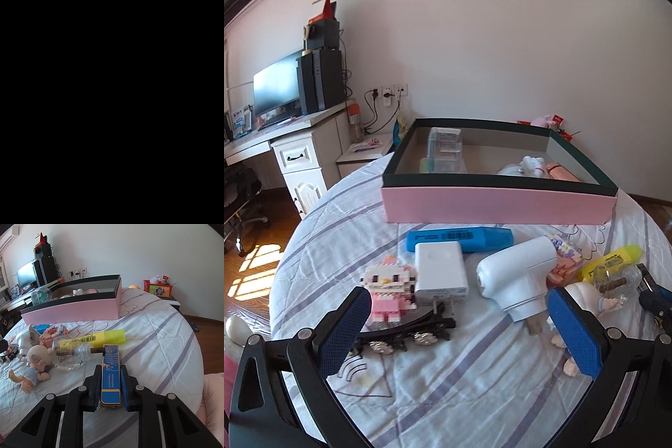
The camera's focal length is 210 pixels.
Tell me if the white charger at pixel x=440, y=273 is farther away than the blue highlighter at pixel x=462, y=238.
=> no
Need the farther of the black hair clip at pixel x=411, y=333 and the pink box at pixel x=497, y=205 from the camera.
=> the pink box
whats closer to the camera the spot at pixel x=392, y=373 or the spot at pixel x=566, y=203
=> the spot at pixel x=392, y=373
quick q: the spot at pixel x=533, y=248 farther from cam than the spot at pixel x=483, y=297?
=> no
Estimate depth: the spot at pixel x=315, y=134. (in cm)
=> 81.5 centimeters
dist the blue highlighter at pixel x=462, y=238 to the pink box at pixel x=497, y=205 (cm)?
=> 5.5 centimeters
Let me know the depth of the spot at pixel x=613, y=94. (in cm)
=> 104.5 centimeters
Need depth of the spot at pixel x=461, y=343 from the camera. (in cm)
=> 13.4 centimeters
